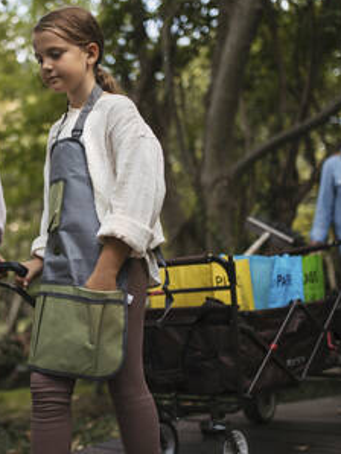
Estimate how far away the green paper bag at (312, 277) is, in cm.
434.4
